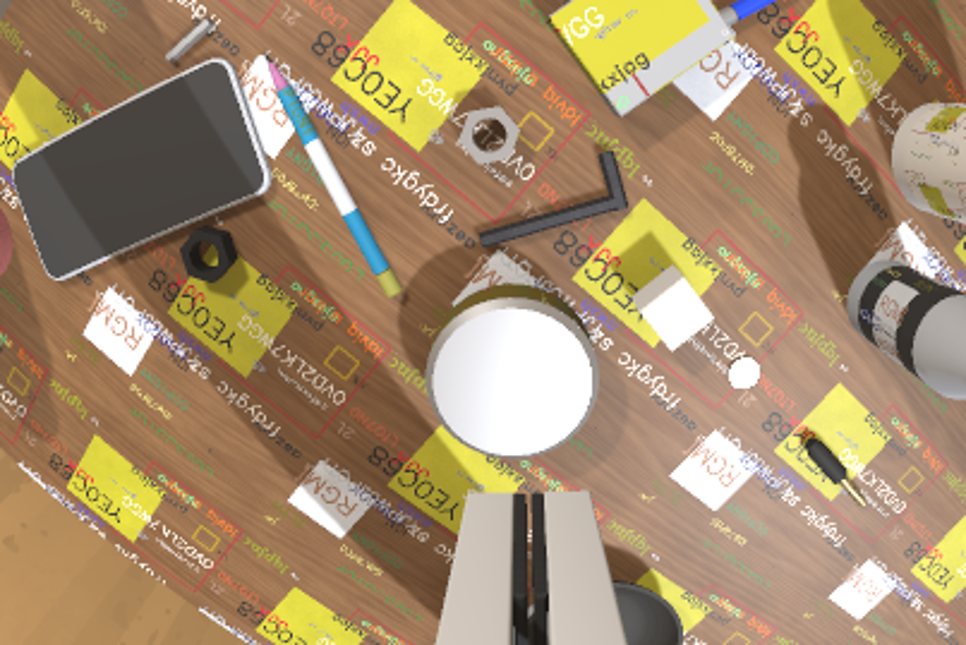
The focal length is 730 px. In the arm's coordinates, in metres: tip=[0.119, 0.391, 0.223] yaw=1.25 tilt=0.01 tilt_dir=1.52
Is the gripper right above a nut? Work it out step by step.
Nut: pixel (471, 135)
Going straight down, the gripper lands at: (519, 239)
Offset right in the picture ≈ -0.022 m
Offset up in the picture ≈ 0.054 m
Picture right, in the arm's axes = (cos(yaw), sin(yaw)) = (cos(1.25), sin(1.25)) = (0.315, 0.949)
Picture up, in the arm's axes = (-sin(yaw), cos(yaw)) = (-0.949, 0.315)
Move = offset right × picture right + offset up × picture up = -0.022 × (0.315, 0.949) + 0.054 × (-0.949, 0.315) = (-0.058, -0.004) m
Goal = tip + move = (0.119, 0.391) + (-0.058, -0.004) = (0.061, 0.387) m
Length of the move = √((-0.058)² + (-0.004)²) = 0.058 m
Lined up (within 0.02 m)? 0.058 ≥ 0.02, so no
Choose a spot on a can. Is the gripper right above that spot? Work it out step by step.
Can: pixel (511, 372)
Going straight down, the gripper lands at: (519, 239)
Offset right in the picture ≈ -0.005 m
Offset up in the picture ≈ -0.058 m
Picture right, in the arm's axes = (cos(yaw), sin(yaw)) = (cos(1.25), sin(1.25)) = (0.315, 0.949)
Picture up, in the arm's axes = (-sin(yaw), cos(yaw)) = (-0.949, 0.315)
Move = offset right × picture right + offset up × picture up = -0.005 × (0.315, 0.949) + (-0.058) × (-0.949, 0.315) = (0.053, -0.023) m
Goal = tip + move = (0.119, 0.391) + (0.053, -0.023) = (0.172, 0.368) m
Length of the move = √(0.053² + (-0.023)²) = 0.058 m
Lined up (within 0.02 m)? 0.058 ≥ 0.02, so no
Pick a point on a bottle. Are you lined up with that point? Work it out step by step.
Bottle: pixel (943, 336)
Going straight down, the gripper lands at: (519, 239)
Offset right in the picture ≈ 0.186 m
Offset up in the picture ≈ -0.026 m
Picture right, in the arm's axes = (cos(yaw), sin(yaw)) = (cos(1.25), sin(1.25)) = (0.315, 0.949)
Picture up, in the arm's axes = (-sin(yaw), cos(yaw)) = (-0.949, 0.315)
Move = offset right × picture right + offset up × picture up = 0.186 × (0.315, 0.949) + (-0.026) × (-0.949, 0.315) = (0.083, 0.168) m
Goal = tip + move = (0.119, 0.391) + (0.083, 0.168) = (0.202, 0.559) m
Length of the move = √(0.083² + 0.168²) = 0.187 m
Lined up (within 0.02 m)? 0.187 ≥ 0.02, so no
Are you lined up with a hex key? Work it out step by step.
Hex key: pixel (569, 212)
Going straight down, the gripper lands at: (519, 239)
Offset right in the picture ≈ 0.024 m
Offset up in the picture ≈ 0.015 m
Picture right, in the arm's axes = (cos(yaw), sin(yaw)) = (cos(1.25), sin(1.25)) = (0.315, 0.949)
Picture up, in the arm's axes = (-sin(yaw), cos(yaw)) = (-0.949, 0.315)
Move = offset right × picture right + offset up × picture up = 0.024 × (0.315, 0.949) + 0.015 × (-0.949, 0.315) = (-0.007, 0.028) m
Goal = tip + move = (0.119, 0.391) + (-0.007, 0.028) = (0.112, 0.419) m
Length of the move = √((-0.007)² + 0.028²) = 0.029 m
Lined up (within 0.02 m)? 0.029 ≥ 0.02, so no
